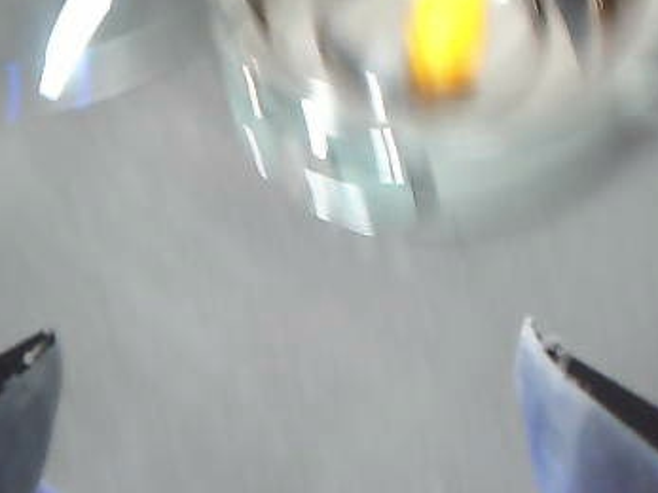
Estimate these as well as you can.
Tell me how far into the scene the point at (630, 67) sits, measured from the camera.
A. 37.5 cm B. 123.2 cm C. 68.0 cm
A.

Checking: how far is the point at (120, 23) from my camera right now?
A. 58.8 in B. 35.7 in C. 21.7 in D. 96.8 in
C.

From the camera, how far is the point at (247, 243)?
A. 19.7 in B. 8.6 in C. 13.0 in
A.

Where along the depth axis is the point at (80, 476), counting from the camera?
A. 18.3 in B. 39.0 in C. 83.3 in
A.

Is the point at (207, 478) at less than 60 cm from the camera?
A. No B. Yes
B.

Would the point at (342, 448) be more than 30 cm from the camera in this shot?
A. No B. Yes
B.

